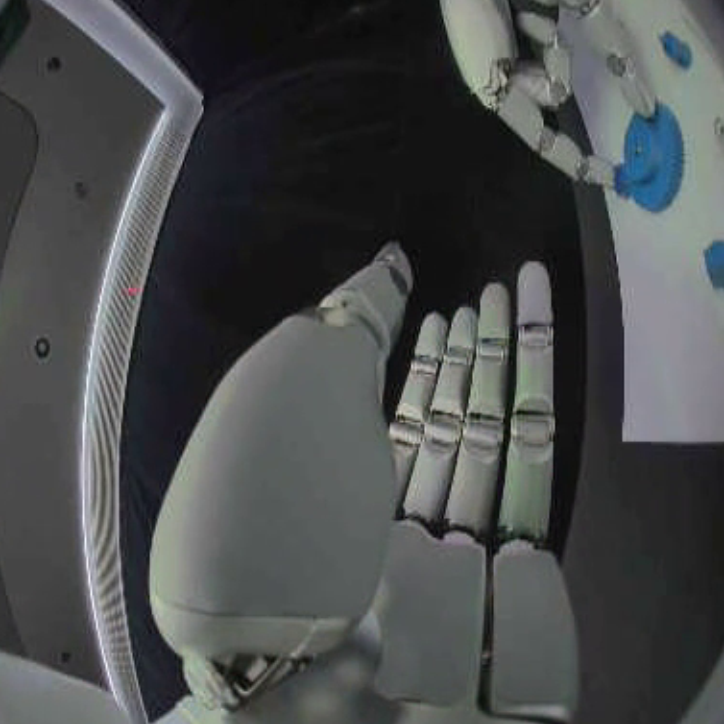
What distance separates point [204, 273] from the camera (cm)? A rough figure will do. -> 76 cm, roughly.
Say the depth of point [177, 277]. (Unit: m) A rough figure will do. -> Roughly 0.84 m from the viewpoint.
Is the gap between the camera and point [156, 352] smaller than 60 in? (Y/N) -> Y.
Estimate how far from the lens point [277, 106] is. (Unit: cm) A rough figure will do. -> I'd estimate 85 cm.
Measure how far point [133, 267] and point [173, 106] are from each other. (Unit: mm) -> I'd say 854 mm.
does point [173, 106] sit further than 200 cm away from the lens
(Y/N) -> N.
